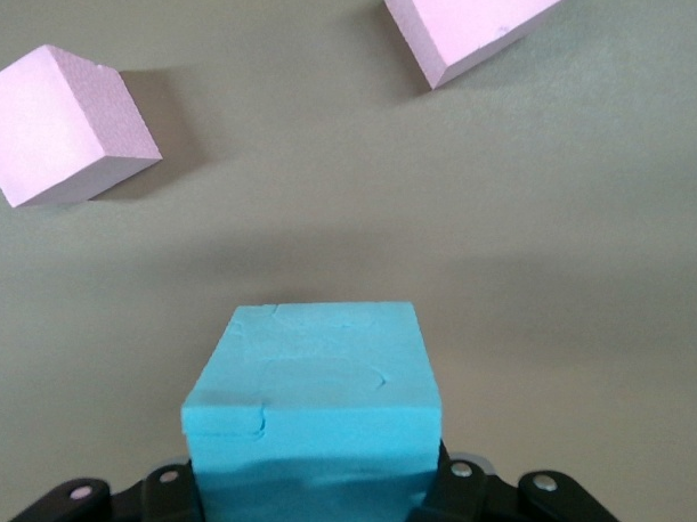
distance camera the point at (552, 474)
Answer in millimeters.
roughly 105 mm
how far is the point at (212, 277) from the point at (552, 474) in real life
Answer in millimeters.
roughly 240 mm
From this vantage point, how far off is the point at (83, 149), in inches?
roughly 9.0 in
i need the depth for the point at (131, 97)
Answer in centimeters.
roughly 27.6 cm
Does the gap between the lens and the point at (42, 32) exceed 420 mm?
nope
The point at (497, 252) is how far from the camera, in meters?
roughly 0.273 m
